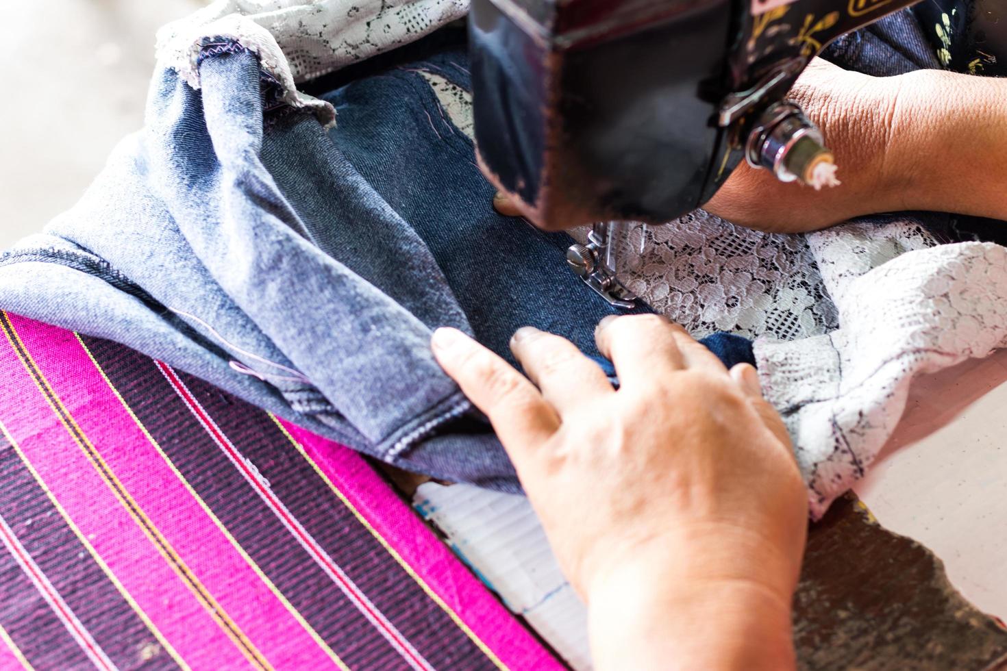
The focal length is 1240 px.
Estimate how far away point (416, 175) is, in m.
0.453
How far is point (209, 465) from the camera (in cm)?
36.9
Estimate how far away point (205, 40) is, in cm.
40.9
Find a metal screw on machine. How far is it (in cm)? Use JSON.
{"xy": [790, 147], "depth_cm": 33.2}
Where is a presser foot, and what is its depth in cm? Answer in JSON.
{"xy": [601, 266], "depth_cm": 41.5}
